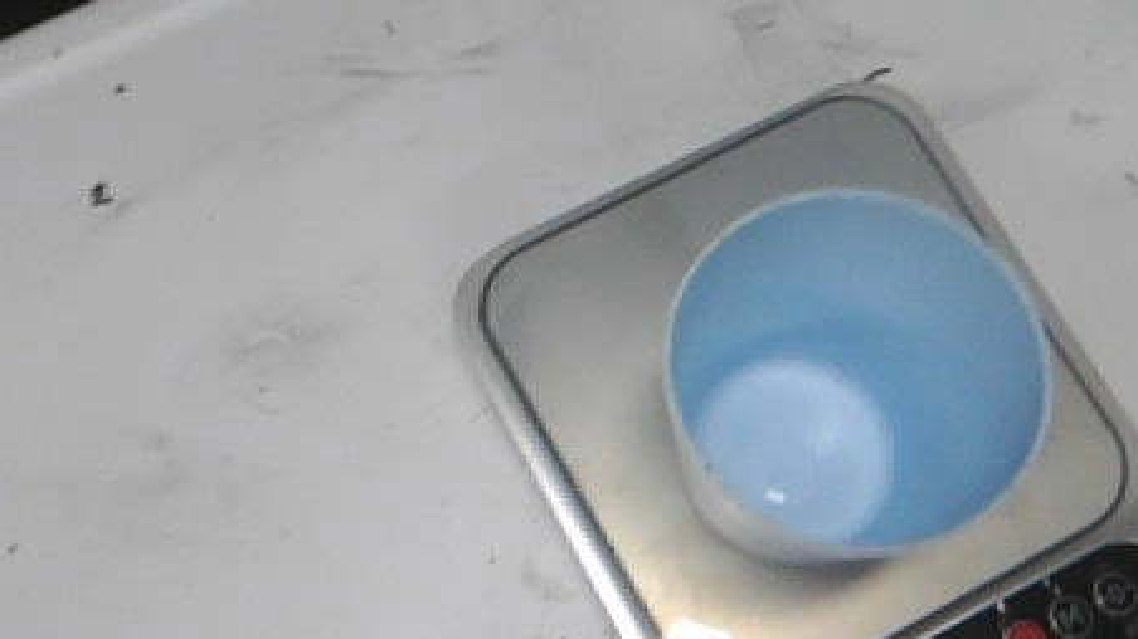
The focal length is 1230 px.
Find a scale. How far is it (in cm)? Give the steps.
Position in the image: (1063, 600)
Opposite edges: (607, 611), (1084, 355)
Size in the image = √((1084 − 607)² + (611 − 355)²) = 541 px
Real size ≈ 14.5 cm
Depth = focal length × real size ÷ size in the image = 1230 × 14.5 ÷ 541 = 33.0 cm
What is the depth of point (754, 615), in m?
0.310
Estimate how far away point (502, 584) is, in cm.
34.6
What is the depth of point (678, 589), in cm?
31.0
